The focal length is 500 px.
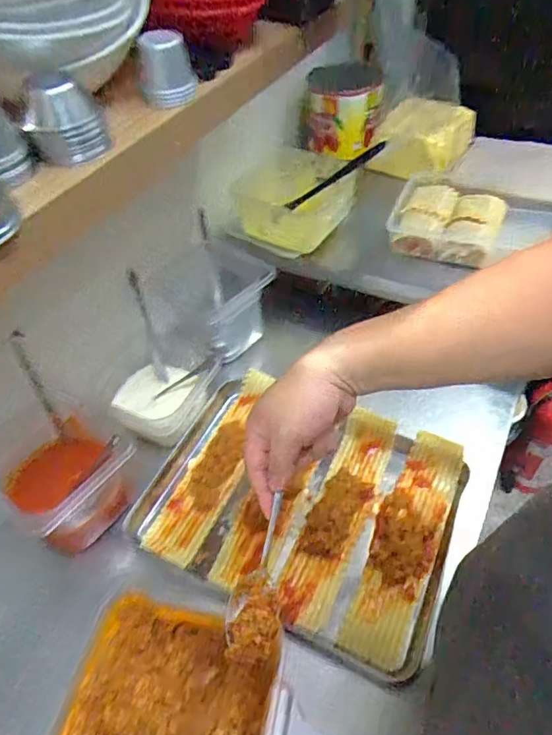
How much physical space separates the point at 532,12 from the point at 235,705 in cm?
90.0

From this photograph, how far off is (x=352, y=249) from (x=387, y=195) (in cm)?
21.8

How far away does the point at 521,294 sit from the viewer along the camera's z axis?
37.9 cm

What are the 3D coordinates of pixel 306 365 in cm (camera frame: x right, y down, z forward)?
(2.6, -0.2, 44.0)

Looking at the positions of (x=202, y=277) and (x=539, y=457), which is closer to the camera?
(x=202, y=277)

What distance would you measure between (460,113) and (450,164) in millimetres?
90

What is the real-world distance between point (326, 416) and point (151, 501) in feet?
1.30

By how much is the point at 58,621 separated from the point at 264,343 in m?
0.53

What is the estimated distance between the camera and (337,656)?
577mm

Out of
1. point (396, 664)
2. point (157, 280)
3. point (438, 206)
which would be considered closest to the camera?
point (396, 664)

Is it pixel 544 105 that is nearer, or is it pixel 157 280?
pixel 157 280

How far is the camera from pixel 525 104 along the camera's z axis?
102.6 cm

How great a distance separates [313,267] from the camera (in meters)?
0.87

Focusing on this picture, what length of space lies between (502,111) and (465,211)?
1.202 feet

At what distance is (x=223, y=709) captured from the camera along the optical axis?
0.45 meters

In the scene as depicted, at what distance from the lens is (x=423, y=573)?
62.9 centimetres

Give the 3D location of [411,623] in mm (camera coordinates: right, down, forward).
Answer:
(161, 304, 598)

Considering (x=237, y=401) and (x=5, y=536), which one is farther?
(x=237, y=401)

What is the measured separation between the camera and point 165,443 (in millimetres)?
767

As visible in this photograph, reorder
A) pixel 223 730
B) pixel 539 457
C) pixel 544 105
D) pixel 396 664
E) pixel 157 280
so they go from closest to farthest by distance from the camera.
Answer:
pixel 223 730
pixel 396 664
pixel 157 280
pixel 544 105
pixel 539 457

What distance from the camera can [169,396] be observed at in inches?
30.23

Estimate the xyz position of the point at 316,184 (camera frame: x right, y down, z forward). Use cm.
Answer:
(7.3, -33.0, 91.2)

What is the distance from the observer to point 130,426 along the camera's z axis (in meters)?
0.73
